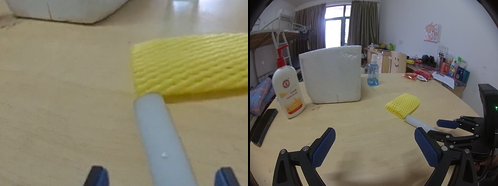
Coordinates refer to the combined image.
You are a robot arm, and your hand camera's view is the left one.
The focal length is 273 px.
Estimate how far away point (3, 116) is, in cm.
18.5
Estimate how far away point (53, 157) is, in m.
0.16
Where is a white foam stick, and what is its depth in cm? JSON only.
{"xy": [176, 182], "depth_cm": 13.2}
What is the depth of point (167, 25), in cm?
27.5
